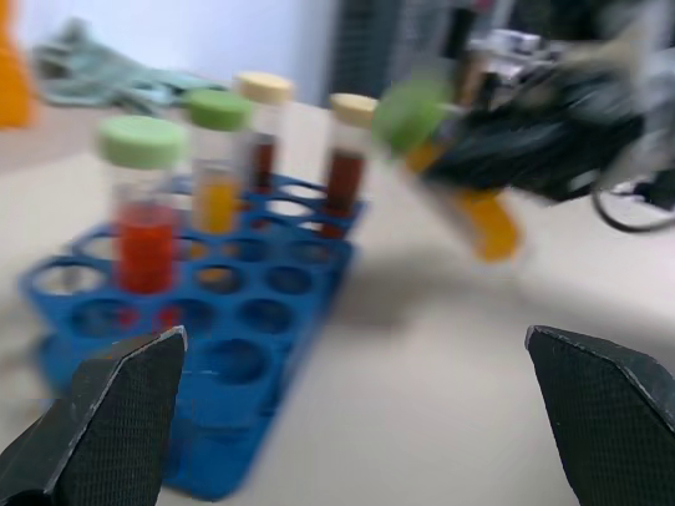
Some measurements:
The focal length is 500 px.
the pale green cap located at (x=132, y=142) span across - 3.5 centimetres
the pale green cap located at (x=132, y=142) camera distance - 19.2 centimetres
